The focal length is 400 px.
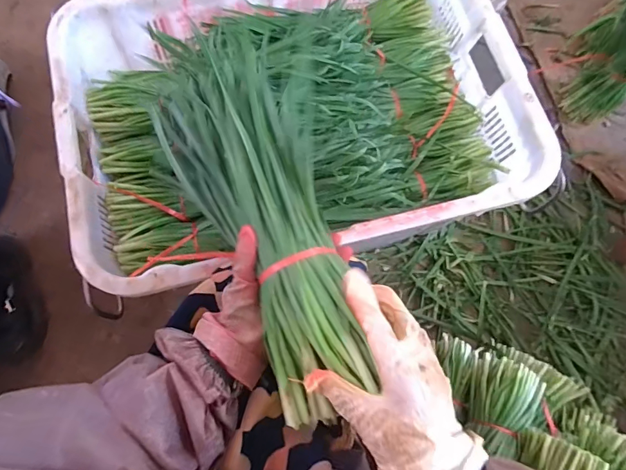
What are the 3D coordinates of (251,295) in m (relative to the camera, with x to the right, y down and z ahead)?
(-0.058, 0.056, 0.362)

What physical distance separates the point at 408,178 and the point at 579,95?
2.279ft

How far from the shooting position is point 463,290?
888 millimetres

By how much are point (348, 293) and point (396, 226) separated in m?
0.249

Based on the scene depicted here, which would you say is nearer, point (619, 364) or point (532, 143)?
point (532, 143)

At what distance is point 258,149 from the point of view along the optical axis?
0.374 m

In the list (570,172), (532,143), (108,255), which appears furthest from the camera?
(570,172)

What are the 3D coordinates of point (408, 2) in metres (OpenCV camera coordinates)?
(0.167, -0.416, 0.732)

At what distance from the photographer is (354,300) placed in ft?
1.003

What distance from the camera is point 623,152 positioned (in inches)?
41.94

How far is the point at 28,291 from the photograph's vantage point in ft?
2.456

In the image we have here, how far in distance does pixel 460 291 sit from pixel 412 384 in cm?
66.7

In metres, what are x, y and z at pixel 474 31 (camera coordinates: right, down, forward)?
(0.264, -0.337, 0.688)

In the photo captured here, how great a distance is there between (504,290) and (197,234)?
0.665m

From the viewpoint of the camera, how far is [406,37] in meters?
0.716

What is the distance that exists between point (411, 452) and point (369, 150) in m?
0.460

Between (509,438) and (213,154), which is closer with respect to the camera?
(213,154)

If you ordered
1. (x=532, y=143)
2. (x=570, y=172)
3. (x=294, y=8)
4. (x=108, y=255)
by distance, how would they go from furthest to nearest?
(x=570, y=172) > (x=294, y=8) > (x=532, y=143) > (x=108, y=255)

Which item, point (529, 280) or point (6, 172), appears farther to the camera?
point (529, 280)

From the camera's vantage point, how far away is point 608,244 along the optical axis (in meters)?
1.002

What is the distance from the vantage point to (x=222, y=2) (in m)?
0.657

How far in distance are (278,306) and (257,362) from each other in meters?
0.065

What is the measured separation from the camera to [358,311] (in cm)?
30.2
